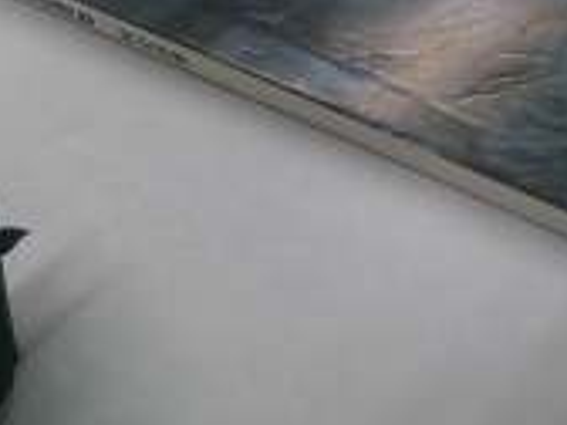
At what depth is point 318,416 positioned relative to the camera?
0.093m

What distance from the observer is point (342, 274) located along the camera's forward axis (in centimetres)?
10.1

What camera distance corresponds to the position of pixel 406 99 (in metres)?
0.106

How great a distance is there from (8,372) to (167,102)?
45 millimetres

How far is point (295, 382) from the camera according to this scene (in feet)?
0.313

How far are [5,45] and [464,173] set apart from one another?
7.4cm

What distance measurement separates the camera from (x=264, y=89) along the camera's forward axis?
4.32 inches

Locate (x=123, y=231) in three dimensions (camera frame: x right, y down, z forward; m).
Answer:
(-0.022, 0.003, 0.105)

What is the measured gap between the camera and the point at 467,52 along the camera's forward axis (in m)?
0.108

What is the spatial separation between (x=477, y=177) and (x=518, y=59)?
0.020 metres

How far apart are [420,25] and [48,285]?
0.216 feet

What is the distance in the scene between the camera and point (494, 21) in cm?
11.0

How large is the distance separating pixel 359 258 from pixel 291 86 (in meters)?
0.027

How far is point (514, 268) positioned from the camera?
100mm

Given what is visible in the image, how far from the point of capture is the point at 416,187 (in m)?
0.106

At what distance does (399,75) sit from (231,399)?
52 millimetres

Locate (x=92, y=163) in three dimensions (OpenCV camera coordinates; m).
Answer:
(-0.028, -0.007, 0.110)

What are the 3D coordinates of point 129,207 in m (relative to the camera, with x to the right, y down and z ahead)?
(-0.022, -0.001, 0.107)
